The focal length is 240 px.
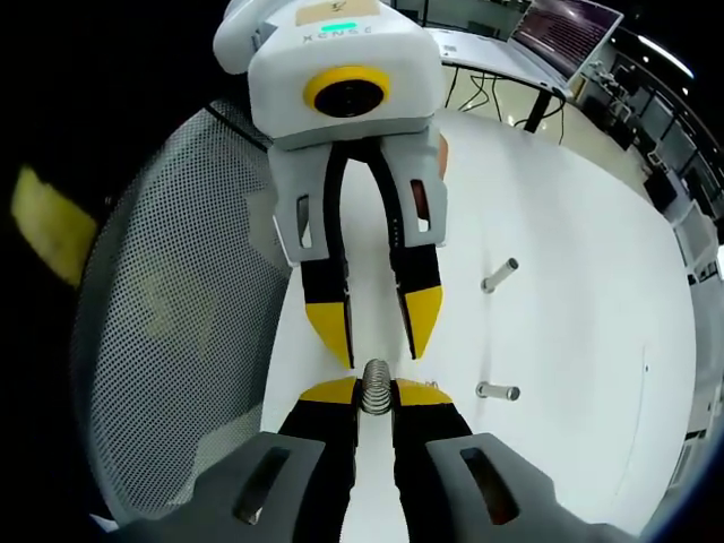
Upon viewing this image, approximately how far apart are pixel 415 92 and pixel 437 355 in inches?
8.22

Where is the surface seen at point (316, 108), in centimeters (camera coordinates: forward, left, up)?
(6.4, 1.8, 5.5)

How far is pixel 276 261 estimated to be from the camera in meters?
0.25

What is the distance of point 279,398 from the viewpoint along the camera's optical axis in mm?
197

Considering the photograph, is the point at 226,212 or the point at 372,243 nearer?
the point at 226,212

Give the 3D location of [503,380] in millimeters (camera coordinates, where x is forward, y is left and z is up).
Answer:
(199, -135, -107)

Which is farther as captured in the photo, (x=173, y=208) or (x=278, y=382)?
(x=278, y=382)

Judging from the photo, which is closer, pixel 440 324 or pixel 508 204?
pixel 440 324

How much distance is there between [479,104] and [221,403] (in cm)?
104.6

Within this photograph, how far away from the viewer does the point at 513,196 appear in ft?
0.95

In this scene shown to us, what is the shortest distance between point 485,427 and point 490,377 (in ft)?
0.17

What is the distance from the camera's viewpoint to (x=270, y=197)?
0.23m

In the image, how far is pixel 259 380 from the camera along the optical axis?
0.23 metres

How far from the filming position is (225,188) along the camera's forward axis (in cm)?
18.4

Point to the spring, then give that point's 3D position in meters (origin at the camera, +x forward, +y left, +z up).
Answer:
(377, 385), at (0.111, -0.003, -0.055)

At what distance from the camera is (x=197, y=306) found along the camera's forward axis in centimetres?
16.9

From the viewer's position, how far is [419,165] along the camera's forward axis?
0.358 feet

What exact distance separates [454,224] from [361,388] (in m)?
0.22
